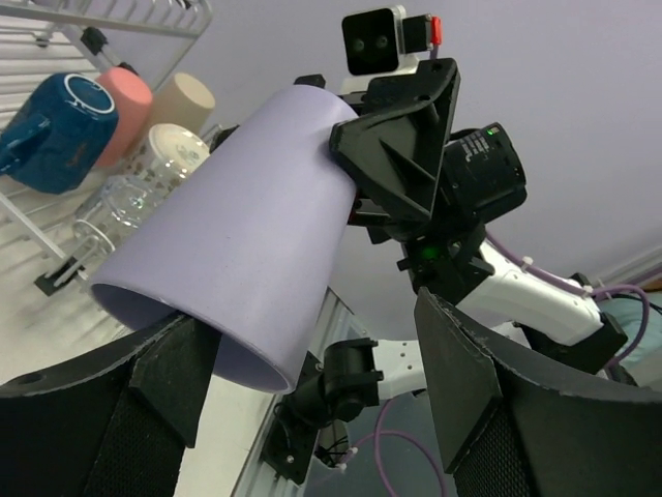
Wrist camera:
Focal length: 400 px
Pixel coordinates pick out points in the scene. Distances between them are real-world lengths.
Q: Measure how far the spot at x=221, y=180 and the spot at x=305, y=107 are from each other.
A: ~0.056 m
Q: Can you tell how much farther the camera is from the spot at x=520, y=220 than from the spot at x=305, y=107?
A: ~0.519 m
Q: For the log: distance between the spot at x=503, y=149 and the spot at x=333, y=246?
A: ~0.187 m
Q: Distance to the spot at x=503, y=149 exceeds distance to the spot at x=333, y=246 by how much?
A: ~0.120 m
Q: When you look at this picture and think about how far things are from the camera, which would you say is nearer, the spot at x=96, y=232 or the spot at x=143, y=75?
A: The spot at x=96, y=232
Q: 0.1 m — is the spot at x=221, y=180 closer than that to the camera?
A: No
